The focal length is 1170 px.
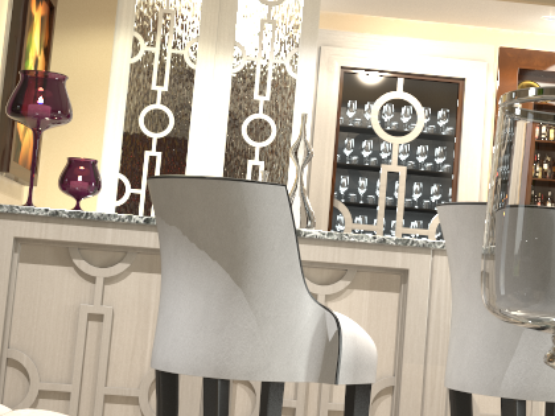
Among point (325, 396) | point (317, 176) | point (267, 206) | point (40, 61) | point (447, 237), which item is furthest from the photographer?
point (317, 176)

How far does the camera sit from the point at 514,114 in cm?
142

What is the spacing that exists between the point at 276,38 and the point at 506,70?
200cm

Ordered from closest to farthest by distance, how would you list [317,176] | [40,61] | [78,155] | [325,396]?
[325,396], [40,61], [78,155], [317,176]

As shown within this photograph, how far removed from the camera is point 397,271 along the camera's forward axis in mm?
3074

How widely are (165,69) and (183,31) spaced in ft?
0.55

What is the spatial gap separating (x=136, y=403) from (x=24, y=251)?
48 centimetres

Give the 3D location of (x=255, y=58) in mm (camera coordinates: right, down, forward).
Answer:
(-86, -592, 4613)

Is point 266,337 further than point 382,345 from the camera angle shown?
No

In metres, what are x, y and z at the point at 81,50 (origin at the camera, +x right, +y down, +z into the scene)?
(-0.76, -0.61, 4.56)

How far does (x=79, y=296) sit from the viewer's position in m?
3.04

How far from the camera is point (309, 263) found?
10.0ft

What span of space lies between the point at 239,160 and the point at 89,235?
1.63 metres

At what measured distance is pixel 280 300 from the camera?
244cm

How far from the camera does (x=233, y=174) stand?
4.59 meters

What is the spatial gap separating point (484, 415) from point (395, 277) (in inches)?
16.7

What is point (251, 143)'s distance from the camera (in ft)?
15.1

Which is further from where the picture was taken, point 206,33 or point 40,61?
point 206,33

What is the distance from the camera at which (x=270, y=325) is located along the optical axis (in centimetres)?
243

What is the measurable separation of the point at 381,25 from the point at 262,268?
3.97 metres

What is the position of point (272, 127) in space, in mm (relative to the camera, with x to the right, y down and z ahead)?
(-17, -318, 4602)

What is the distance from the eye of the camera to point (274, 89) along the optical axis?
462cm
